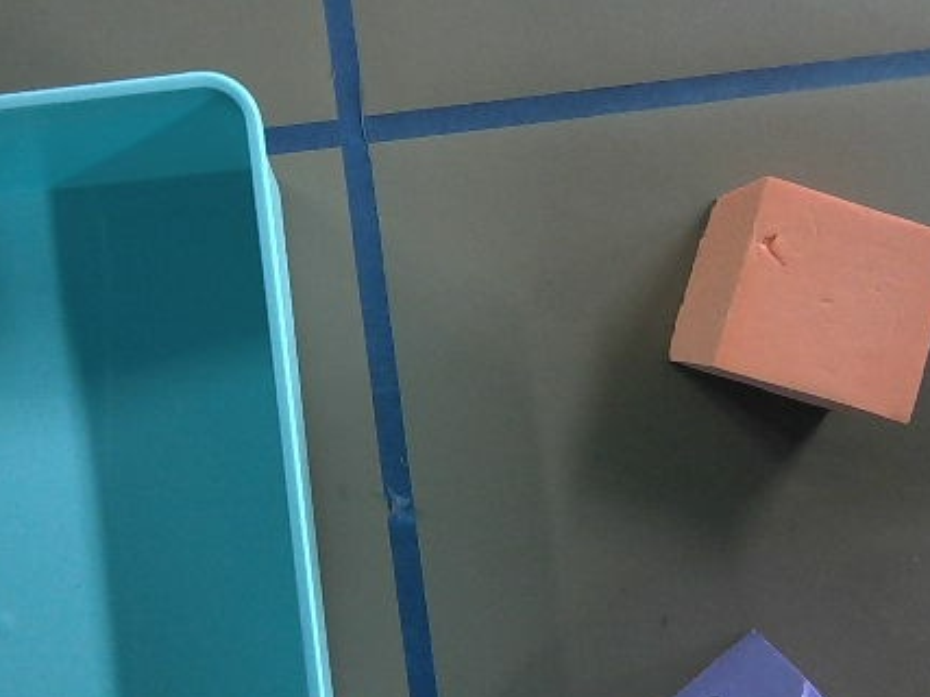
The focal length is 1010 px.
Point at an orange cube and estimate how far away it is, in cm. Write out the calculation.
Position in the image: (817, 290)
Edge pixels: (786, 393), (844, 201)
Apparent size = √((844 - 786)² + (393 - 201)²) = 201 px
Physical size ≈ 6.1 cm
Distance from the camera = focal length · physical size / apparent size = 1010 · 6.1 / 201 = 30.7 cm
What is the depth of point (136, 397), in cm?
36.0
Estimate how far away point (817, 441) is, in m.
0.368
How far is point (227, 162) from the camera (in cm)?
34.8
